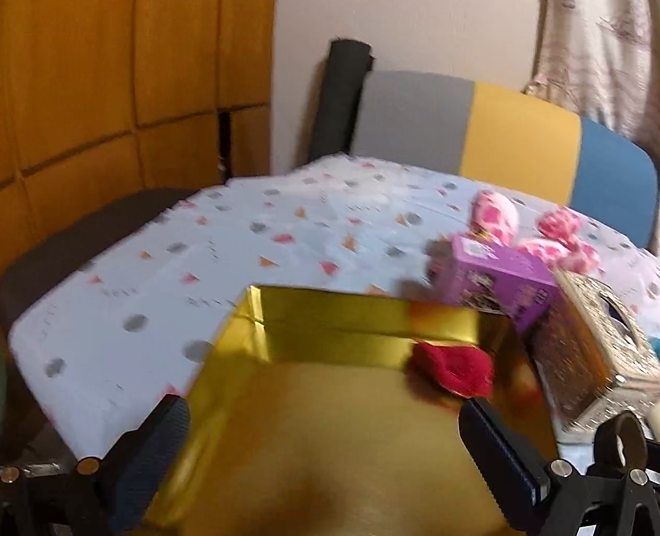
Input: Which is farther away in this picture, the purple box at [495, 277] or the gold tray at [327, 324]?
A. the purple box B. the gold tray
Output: B
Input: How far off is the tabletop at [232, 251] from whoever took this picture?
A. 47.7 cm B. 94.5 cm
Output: A
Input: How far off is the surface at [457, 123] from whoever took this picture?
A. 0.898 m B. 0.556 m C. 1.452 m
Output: A
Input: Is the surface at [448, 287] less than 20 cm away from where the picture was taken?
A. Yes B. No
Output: B
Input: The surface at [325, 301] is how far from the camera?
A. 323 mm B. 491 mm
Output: A
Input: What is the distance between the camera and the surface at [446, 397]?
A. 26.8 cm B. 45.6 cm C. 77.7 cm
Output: A
